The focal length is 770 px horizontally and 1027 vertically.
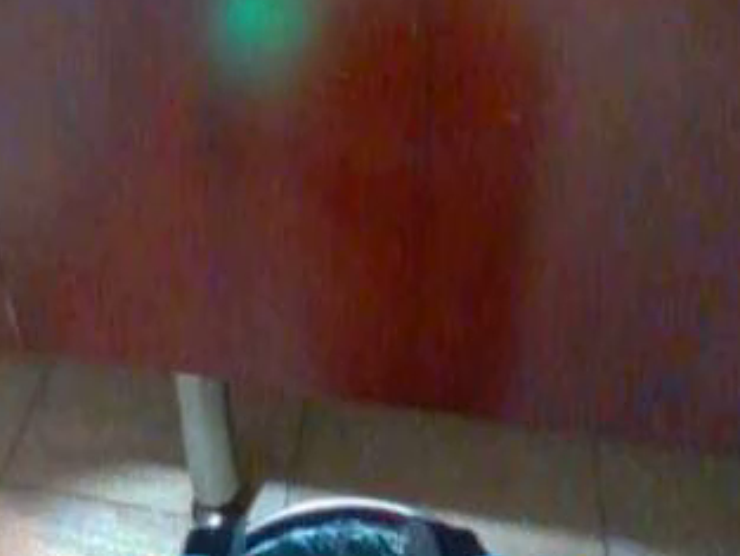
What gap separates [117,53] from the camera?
1.545 feet

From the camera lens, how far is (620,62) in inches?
17.25

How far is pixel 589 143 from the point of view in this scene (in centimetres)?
46.4

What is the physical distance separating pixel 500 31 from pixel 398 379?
21.5cm

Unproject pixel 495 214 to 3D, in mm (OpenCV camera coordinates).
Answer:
(77, -30, 494)

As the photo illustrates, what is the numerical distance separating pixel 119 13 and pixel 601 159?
0.296 meters

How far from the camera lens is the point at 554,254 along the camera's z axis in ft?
1.650

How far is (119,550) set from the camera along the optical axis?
739 mm

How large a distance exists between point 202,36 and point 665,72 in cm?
26.3

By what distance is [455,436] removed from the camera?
2.637 feet

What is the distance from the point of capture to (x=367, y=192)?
498mm

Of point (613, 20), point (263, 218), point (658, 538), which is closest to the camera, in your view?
point (613, 20)

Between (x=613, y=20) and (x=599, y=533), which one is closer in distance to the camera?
(x=613, y=20)

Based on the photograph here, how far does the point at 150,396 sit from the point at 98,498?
0.359ft

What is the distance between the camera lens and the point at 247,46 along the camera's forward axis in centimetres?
45.9

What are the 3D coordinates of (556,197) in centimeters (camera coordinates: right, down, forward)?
(11.2, -3.6, 48.4)

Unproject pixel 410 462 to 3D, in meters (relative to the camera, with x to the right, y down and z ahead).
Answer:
(0.038, 0.141, 0.786)

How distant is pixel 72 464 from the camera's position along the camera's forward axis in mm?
796

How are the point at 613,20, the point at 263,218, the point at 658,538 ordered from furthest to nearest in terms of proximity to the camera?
the point at 658,538 → the point at 263,218 → the point at 613,20

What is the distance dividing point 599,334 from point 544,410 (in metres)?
0.063

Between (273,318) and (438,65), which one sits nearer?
(438,65)

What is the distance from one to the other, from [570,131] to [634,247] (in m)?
0.075
